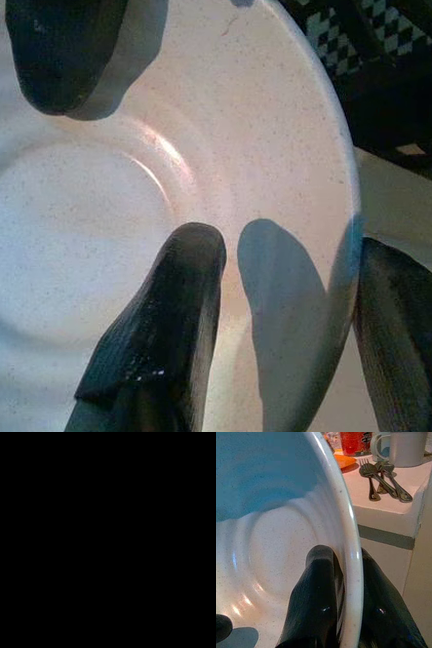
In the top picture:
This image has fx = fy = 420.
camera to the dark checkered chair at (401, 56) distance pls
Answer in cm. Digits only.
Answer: 45.8
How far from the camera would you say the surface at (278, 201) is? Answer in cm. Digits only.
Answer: 12.0
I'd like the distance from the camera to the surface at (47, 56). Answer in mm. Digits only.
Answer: 126
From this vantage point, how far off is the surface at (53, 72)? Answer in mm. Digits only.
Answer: 127
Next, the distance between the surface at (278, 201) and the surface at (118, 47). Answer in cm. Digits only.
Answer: 7.1
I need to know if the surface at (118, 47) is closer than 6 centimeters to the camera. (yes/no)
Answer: No.
